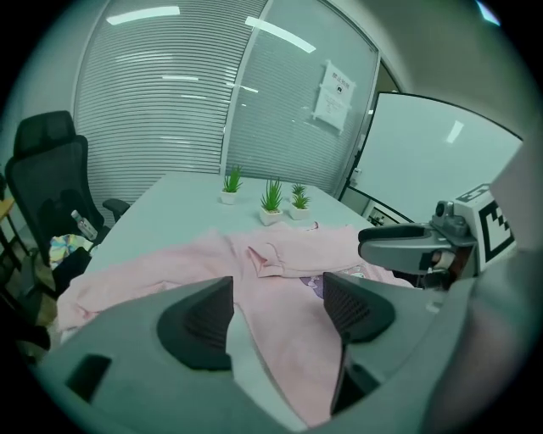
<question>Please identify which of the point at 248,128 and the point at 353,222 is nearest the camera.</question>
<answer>the point at 353,222</answer>
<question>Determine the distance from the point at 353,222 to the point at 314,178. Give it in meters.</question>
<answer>about 0.631 meters</answer>
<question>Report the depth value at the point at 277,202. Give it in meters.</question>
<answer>about 0.357 meters</answer>
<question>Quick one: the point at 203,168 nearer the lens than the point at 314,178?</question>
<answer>yes</answer>
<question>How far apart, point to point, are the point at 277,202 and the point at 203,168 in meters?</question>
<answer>about 0.598 meters</answer>
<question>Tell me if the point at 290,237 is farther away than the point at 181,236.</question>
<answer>yes</answer>
